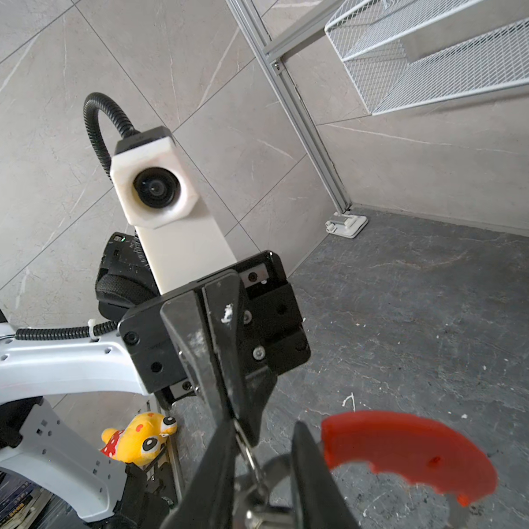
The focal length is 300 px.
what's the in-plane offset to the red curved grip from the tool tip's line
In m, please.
Right by 0.043 m / down by 0.008 m.
